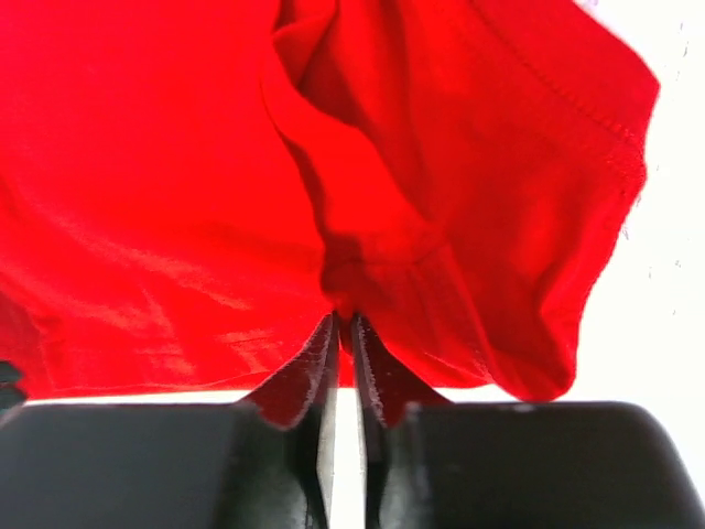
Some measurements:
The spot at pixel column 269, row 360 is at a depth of 16.7 cm.
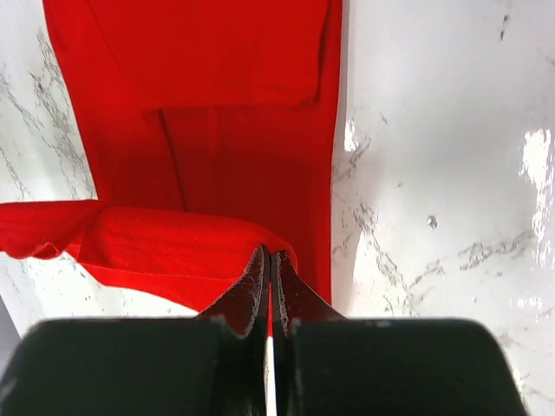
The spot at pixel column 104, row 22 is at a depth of 24.8 cm.
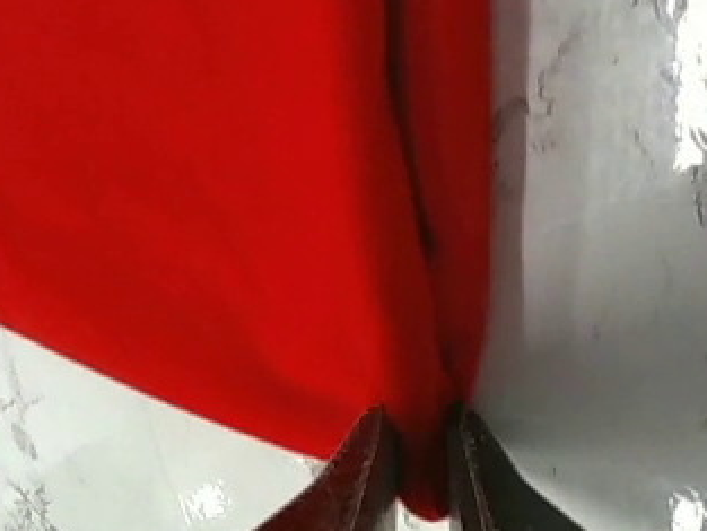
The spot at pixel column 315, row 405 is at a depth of 16.4 cm.
